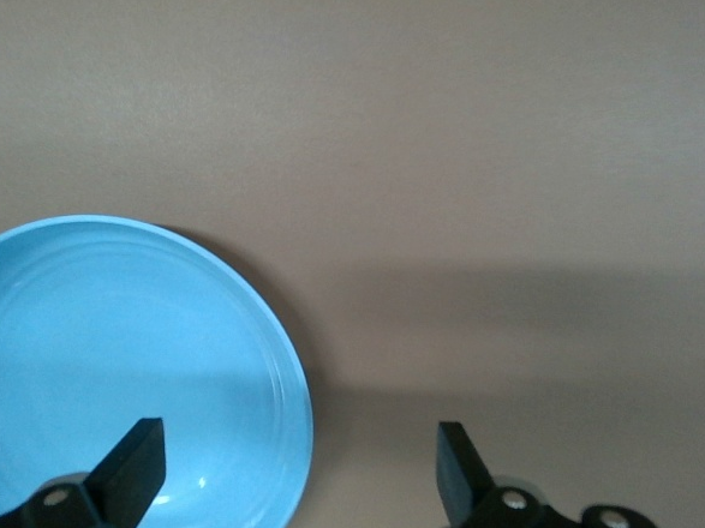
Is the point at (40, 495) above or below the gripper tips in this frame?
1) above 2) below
2
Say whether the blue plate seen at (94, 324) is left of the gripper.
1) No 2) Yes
2
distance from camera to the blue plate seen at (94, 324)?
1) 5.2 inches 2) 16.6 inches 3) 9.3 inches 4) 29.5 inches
3
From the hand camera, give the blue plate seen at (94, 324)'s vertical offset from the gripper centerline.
Up by 0.8 inches
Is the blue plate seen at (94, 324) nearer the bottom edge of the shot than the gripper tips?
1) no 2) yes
1
